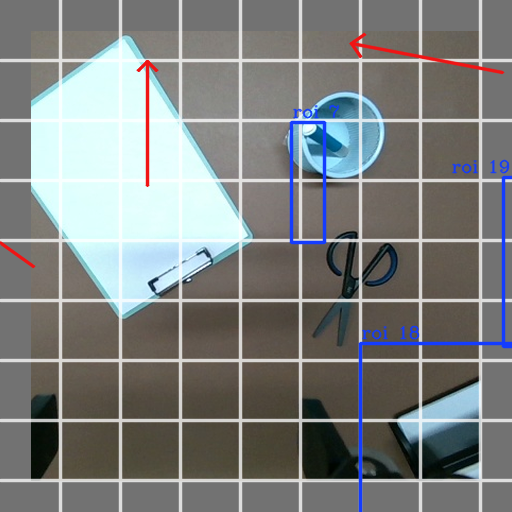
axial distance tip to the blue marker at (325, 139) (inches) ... 13
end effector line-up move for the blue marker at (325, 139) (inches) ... right 6, then up 6
